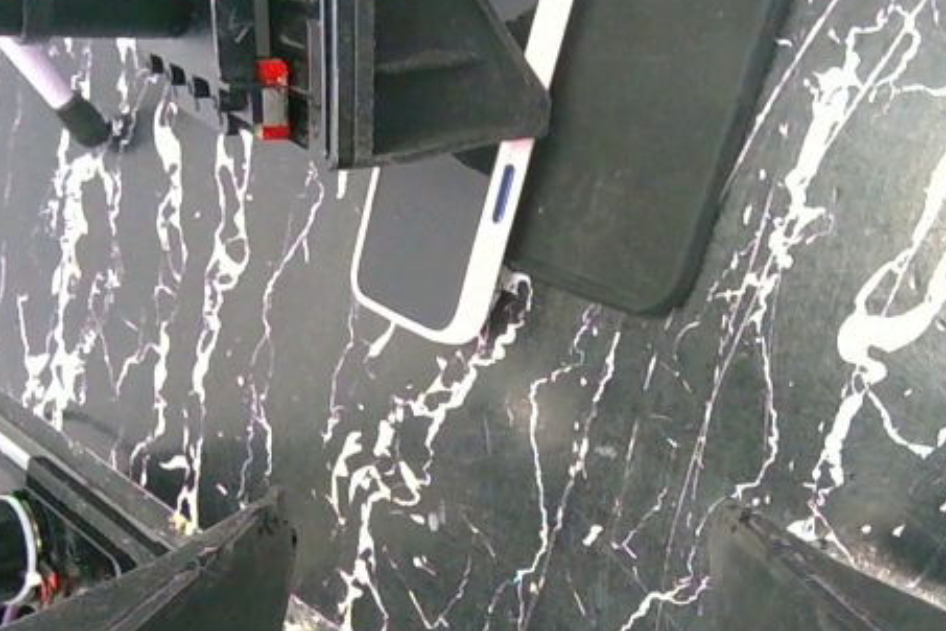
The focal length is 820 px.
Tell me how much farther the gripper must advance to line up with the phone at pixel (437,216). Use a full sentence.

Counting only the direction the gripper points, the phone at pixel (437,216) is ahead of the jaw tips by 16.8 centimetres.

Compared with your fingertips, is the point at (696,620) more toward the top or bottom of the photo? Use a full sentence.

The point at (696,620) is nearer the bottom of the photo than the fingertips.

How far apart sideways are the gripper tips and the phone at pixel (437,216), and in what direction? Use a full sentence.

I need to move sideways to line up with the phone at pixel (437,216), and the move is 2.4 centimetres to the left.

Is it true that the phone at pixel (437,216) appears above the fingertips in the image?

Yes.

